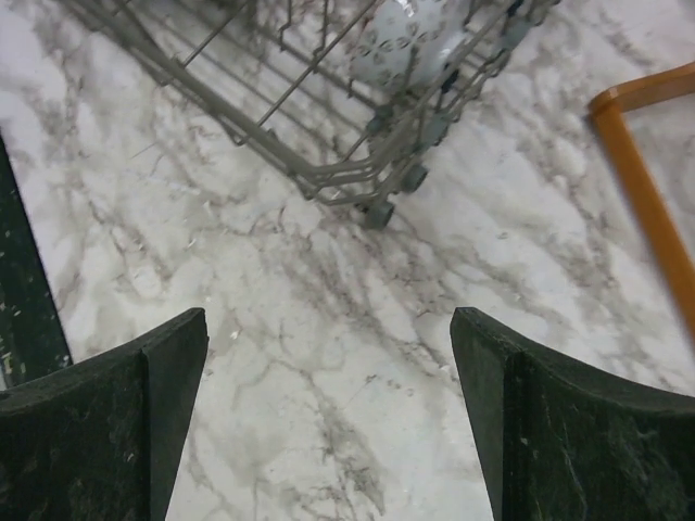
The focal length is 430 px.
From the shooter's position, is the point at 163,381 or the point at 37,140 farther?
the point at 37,140

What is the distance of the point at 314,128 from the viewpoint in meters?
0.43

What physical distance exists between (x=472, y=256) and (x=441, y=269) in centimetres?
3.2

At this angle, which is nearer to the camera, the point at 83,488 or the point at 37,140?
the point at 83,488

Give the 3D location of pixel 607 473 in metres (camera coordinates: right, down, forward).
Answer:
(0.039, 0.032, 0.064)

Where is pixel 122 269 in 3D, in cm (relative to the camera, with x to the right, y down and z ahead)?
(-22.5, 0.7, 42.0)

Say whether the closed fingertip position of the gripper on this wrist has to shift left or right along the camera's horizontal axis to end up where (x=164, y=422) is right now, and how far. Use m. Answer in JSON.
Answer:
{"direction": "left", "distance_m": 0.042}

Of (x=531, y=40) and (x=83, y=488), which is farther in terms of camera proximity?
(x=531, y=40)

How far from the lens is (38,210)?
0.44m

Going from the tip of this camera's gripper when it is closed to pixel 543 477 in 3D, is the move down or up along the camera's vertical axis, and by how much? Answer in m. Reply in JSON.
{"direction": "down", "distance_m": 0.024}

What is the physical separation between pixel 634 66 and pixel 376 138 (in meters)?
0.27

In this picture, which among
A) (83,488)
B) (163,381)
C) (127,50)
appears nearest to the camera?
(83,488)

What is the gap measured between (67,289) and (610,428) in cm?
47.9

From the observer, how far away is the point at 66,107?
0.47 metres

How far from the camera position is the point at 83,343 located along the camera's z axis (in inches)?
16.00

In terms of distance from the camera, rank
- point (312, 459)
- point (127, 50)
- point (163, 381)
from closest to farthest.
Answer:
point (163, 381) → point (312, 459) → point (127, 50)

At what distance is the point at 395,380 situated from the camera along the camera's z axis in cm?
37.6

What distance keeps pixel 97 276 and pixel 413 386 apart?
0.32 metres

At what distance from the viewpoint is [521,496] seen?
0.309 feet

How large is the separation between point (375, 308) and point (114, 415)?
0.31 metres

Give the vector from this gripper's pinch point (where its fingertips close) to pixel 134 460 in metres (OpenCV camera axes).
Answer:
(-0.042, 0.027, -0.054)

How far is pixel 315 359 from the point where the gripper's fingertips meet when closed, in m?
0.25

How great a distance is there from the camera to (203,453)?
37.5 cm

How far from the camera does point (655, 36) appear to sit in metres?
0.43

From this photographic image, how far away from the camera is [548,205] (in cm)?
39.9

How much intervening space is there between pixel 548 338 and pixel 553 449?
0.33m

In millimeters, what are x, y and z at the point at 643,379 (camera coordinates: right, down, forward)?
(250, 99, 360)
